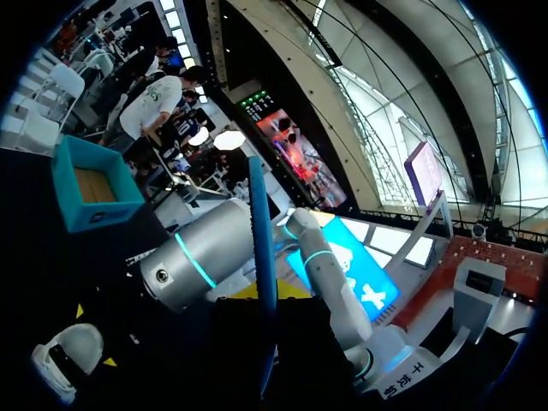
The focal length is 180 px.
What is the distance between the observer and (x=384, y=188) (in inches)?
198.69

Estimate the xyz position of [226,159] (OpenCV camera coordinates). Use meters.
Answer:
(-1.612, -1.742, 6.035)

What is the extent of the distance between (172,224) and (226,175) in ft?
13.061

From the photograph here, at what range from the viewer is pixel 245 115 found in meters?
5.835

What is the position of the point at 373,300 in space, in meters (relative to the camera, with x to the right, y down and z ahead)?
(0.930, 0.841, 1.323)

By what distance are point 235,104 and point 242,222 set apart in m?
6.772

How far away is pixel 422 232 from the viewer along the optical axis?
1.597m

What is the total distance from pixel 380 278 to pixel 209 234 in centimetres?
168.8

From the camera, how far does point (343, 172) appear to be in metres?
6.102

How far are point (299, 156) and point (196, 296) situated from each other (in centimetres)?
641.3

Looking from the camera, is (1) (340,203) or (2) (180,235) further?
(1) (340,203)

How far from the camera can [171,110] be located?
1.216m

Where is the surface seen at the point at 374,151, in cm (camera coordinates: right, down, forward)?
(311.9, -176.0, 471.8)

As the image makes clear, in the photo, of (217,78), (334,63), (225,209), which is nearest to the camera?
(225,209)

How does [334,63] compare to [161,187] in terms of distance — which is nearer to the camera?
[161,187]

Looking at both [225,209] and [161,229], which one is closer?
[225,209]

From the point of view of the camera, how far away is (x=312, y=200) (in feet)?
21.424

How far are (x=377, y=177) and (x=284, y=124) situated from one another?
3.671m

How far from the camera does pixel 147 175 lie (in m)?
2.293

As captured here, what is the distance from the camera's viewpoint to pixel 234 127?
589.6cm

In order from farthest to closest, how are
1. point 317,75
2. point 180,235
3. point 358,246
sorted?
point 317,75 > point 358,246 > point 180,235

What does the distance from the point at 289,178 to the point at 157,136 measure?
5.312 metres

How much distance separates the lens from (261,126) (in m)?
5.938
